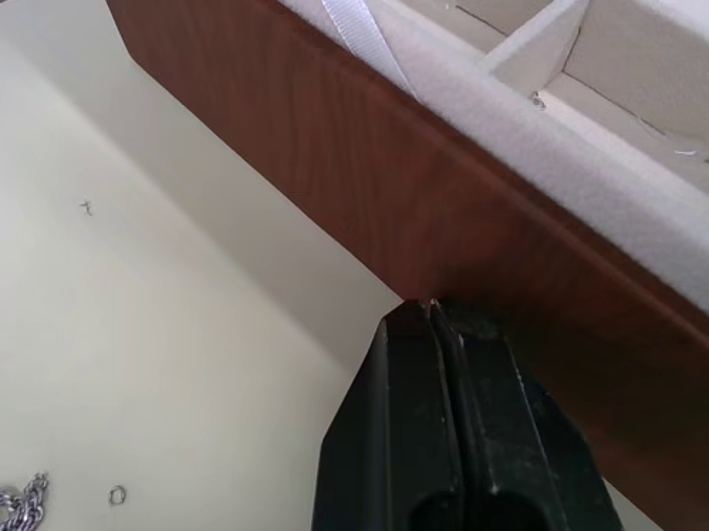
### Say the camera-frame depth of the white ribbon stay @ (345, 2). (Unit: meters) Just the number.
0.073

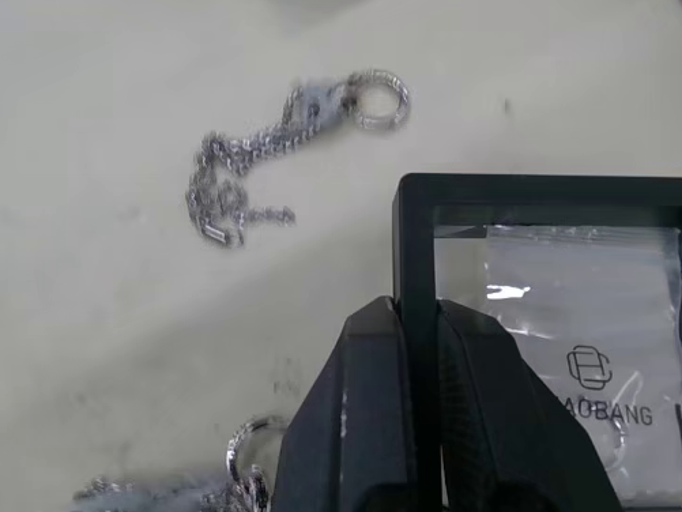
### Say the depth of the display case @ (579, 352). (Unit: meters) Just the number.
0.094

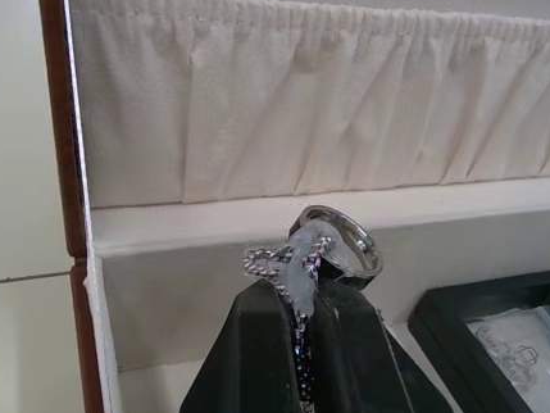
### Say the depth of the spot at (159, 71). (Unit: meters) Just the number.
0.135

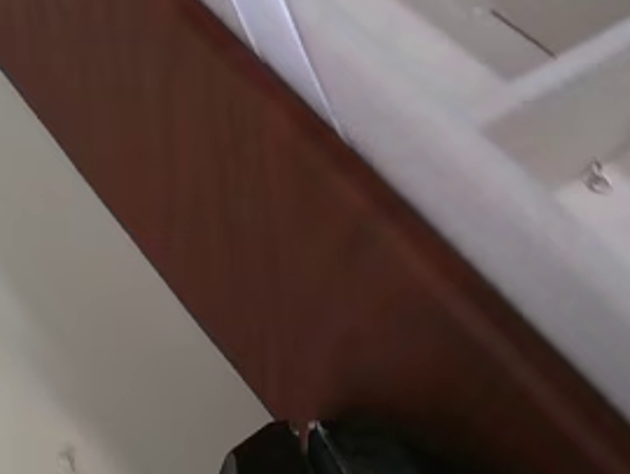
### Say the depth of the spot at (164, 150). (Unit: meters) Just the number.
0.113

